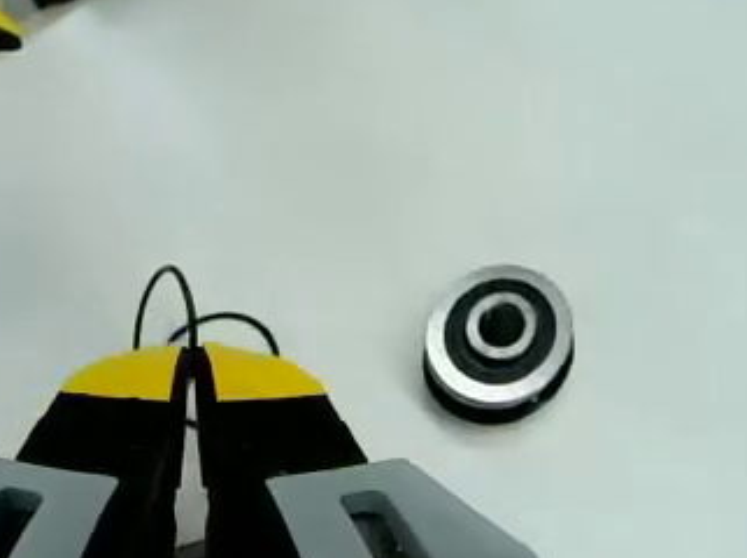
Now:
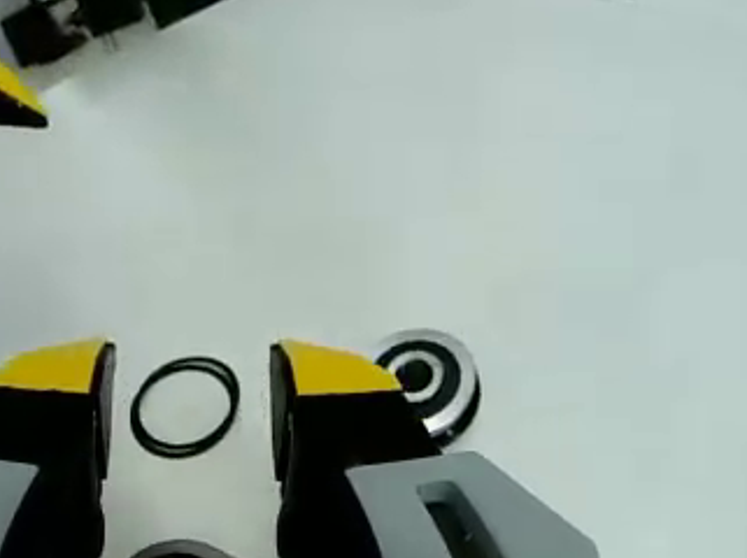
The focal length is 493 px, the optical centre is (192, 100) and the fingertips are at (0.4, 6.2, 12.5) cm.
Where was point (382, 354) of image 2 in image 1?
[459, 299]
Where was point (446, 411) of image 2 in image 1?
[540, 371]
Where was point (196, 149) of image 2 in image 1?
[219, 70]
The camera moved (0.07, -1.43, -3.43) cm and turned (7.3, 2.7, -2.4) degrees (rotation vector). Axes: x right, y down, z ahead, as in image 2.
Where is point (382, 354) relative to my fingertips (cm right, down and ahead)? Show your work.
Same point in image 1: (459, 299)
Lens distortion: too large to triangulate
Depth by eye ≈ 14.0 cm
Right of the camera ≈ 6.4 cm
Down from the camera ≈ 8.5 cm
Offset = (right, down, depth) - fingertips = (6.4, 8.5, 14.0) - (0.4, 6.2, 12.5) = (6.0, 2.3, 1.5) cm
Would closing now pinch that exact spot? no
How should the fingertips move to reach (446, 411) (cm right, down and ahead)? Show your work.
Same point in image 1: (540, 371)
Lens distortion: too large to triangulate
Depth by eye ≈ 11.3 cm
Right of the camera ≈ 7.7 cm
Down from the camera ≈ 9.4 cm
Offset = (right, down, depth) - fingertips = (7.7, 9.4, 11.3) - (0.4, 6.2, 12.5) = (7.3, 3.2, -1.2) cm
Would closing now pinch that exact spot? no
